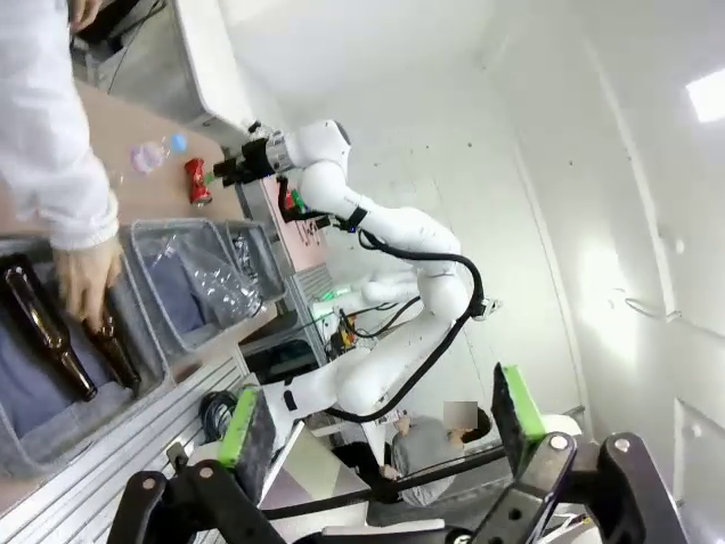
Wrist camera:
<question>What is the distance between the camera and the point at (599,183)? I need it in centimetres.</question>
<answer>Looks like 224.9 cm.</answer>
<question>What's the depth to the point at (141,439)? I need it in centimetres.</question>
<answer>Depth: 66.9 cm.</answer>
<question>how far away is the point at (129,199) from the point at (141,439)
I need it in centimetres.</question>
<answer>Around 45.8 cm.</answer>
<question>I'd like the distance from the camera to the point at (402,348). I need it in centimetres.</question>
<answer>Maybe 97.4 cm.</answer>
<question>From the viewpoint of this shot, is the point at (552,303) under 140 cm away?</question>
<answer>nope</answer>
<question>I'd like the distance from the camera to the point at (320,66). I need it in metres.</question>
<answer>Roughly 2.968 m.</answer>
